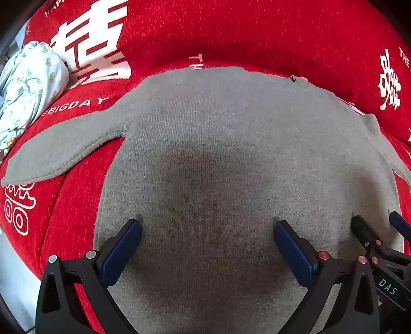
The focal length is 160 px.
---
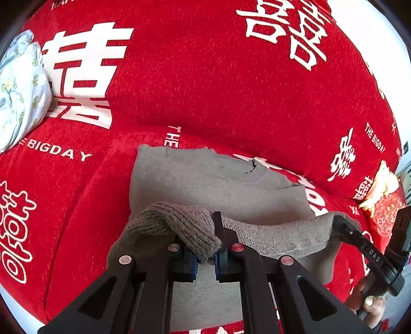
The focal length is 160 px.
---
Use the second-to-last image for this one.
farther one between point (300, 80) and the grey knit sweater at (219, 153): Point (300, 80)
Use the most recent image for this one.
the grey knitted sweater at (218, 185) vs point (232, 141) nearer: The grey knitted sweater at (218, 185)
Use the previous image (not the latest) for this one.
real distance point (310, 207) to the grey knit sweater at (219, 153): 3.8 inches
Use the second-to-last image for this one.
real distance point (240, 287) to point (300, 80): 14.5 inches
